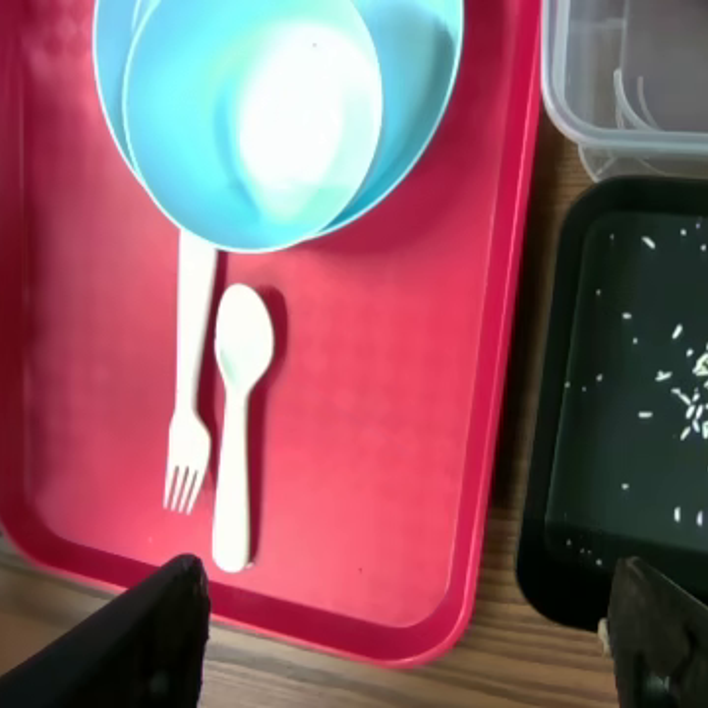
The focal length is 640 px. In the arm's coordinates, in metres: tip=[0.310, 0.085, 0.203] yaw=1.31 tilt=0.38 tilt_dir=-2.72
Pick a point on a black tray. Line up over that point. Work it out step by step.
Black tray: pixel (649, 490)
Going straight down, the gripper lands at: (520, 370)
Gap right in the picture ≈ 0.060 m
Gap up in the picture ≈ -0.052 m
Picture right, in the arm's axes = (cos(yaw), sin(yaw)) = (cos(1.31), sin(1.31)) = (0.258, 0.966)
Picture up, in the arm's axes = (-sin(yaw), cos(yaw)) = (-0.966, 0.258)
Move = gap right × picture right + gap up × picture up = 0.060 × (0.258, 0.966) + (-0.052) × (-0.966, 0.258) = (0.066, 0.045) m
Target = tip + move = (0.310, 0.085) + (0.066, 0.045) = (0.376, 0.130) m
Length of the move = √(0.066² + 0.045²) = 0.080 m
Lined up before the move (within 0.02 m)? 0.080 ≥ 0.02, so no
